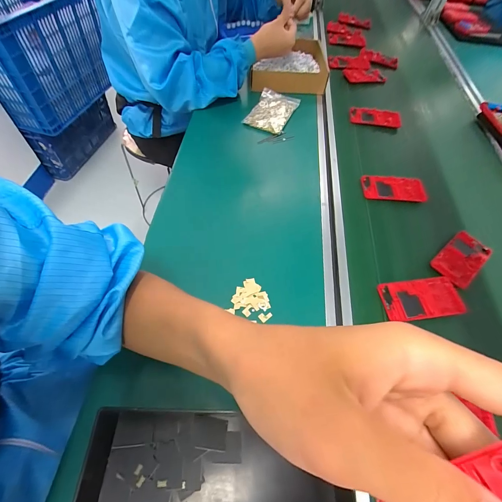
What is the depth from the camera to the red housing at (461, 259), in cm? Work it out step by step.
Opposite edges: (474, 237), (445, 277)
True span across the view ≈ 8.5 cm
Span in pixels = √((474 − 445)² + (277 − 237)²) = 49 px
Focal length ≈ 270 px
Distance = focal length × true span ÷ span in pixels = 270 × 8.5 ÷ 49 = 46.8 cm
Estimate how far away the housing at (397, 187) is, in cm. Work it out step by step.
Opposite edges: (361, 187), (425, 190)
True span across the view ≈ 13.0 cm
Span in pixels = √((425 − 361)² + (190 − 187)²) = 64 px
Distance = focal length × true span ÷ span in pixels = 270 × 13.0 ÷ 64 = 54.8 cm
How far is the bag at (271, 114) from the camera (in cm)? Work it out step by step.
Opposite edges: (242, 122), (300, 100)
True span across the view ≈ 15.1 cm
Span in pixels = √((300 − 242)² + (122 − 100)²) = 62 px
Distance = focal length × true span ÷ span in pixels = 270 × 15.1 ÷ 62 = 65.8 cm
